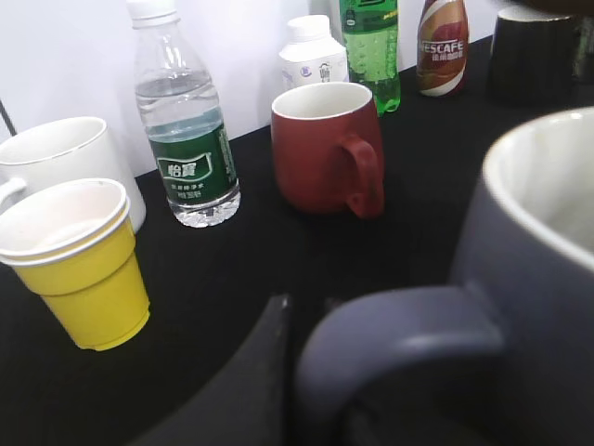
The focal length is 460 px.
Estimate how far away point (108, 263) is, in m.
0.241
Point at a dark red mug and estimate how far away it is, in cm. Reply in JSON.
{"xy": [325, 149], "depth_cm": 32.2}
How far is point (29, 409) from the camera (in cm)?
23.7
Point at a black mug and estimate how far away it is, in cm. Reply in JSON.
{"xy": [538, 56], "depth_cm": 44.8}
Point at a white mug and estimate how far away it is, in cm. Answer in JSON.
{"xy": [56, 158], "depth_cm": 31.3}
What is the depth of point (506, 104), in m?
0.489
